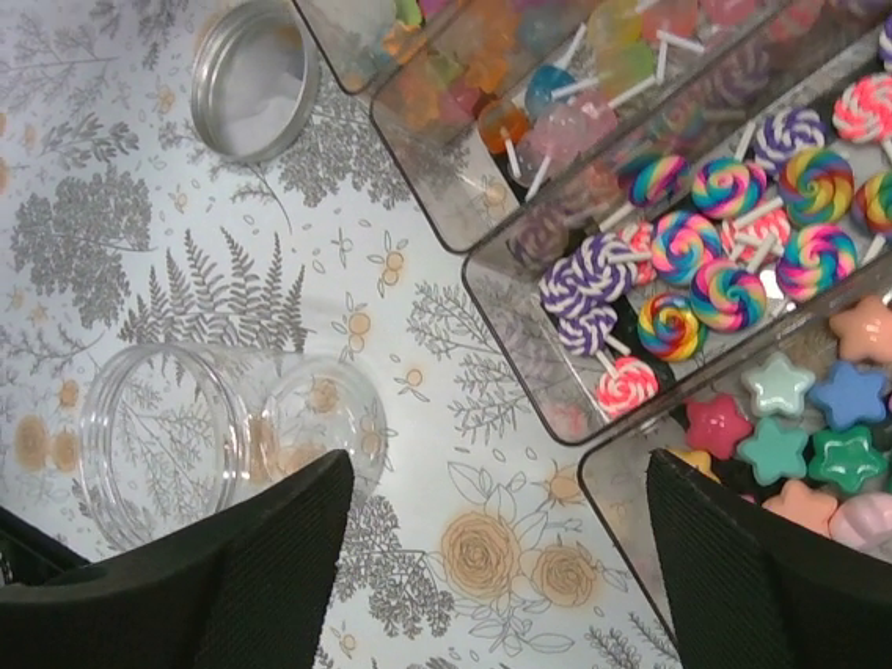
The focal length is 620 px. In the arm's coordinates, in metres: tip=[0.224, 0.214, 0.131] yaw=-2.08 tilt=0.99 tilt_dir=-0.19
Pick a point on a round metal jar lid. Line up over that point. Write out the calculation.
Round metal jar lid: at (256, 71)
Where the gripper would land: (623, 442)
Gap right in the image ≈ -0.206 m
Gap up in the image ≈ 0.205 m
Image right, in the arm's axes = (cos(yaw), sin(yaw)) = (cos(-2.08), sin(-2.08)) = (-0.487, -0.873)
Image up, in the arm's axes = (-sin(yaw), cos(yaw)) = (0.873, -0.487)
Move = gap right × image right + gap up × image up = -0.206 × (-0.487, -0.873) + 0.205 × (0.873, -0.487) = (0.279, 0.080) m
Target = tip + move = (0.224, 0.214) + (0.279, 0.080) = (0.503, 0.294) m
Distance to move = √(0.279² + 0.080²) = 0.290 m
Lined up before the move (within 0.02 m)? 0.290 ≥ 0.02, so no
